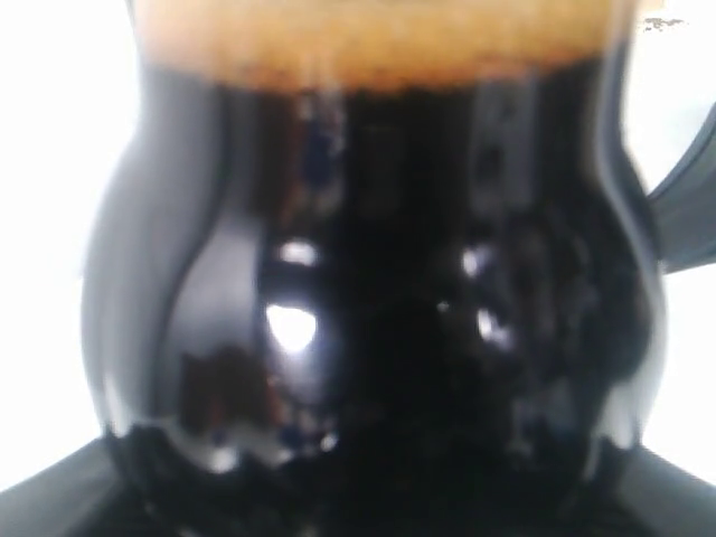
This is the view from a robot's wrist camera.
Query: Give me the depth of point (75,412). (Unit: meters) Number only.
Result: 0.339
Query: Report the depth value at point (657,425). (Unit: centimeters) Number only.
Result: 30.2
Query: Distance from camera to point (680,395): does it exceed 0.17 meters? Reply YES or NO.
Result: YES
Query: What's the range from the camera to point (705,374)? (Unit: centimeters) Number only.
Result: 32.7
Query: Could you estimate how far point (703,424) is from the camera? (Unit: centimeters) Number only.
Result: 29.7
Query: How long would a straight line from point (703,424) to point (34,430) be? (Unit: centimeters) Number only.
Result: 38.0
